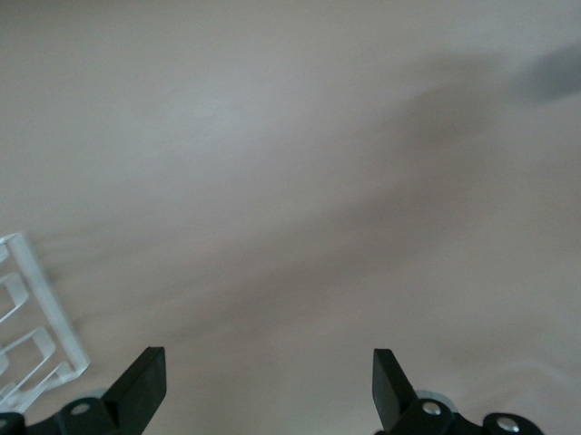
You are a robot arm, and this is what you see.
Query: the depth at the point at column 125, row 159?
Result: approximately 50.7 centimetres
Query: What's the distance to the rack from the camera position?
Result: approximately 52.0 centimetres
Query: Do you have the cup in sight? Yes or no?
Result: no
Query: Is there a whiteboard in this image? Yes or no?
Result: no
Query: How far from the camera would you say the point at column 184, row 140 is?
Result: approximately 51.5 centimetres
